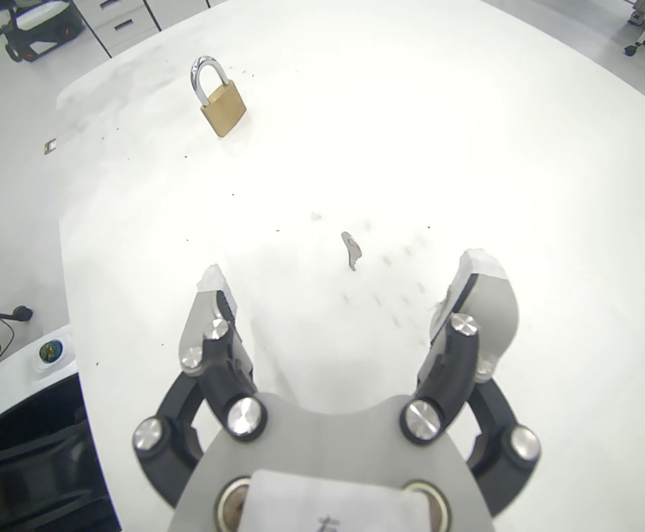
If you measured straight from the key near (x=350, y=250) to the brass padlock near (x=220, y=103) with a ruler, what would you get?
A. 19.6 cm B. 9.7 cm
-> A.
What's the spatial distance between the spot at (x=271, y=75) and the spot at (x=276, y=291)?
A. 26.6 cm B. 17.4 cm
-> A.
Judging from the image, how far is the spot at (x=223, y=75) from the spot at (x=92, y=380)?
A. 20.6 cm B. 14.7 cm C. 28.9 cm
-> C.
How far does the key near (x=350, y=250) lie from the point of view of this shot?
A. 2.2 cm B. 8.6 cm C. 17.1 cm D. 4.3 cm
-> C.
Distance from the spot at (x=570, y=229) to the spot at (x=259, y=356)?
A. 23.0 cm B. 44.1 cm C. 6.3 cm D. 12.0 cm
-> A.
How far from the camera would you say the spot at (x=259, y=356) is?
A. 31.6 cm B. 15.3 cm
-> B.
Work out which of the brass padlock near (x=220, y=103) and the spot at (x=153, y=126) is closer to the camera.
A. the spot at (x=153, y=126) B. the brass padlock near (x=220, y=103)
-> B.
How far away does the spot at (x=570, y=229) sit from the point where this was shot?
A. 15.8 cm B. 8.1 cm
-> A.
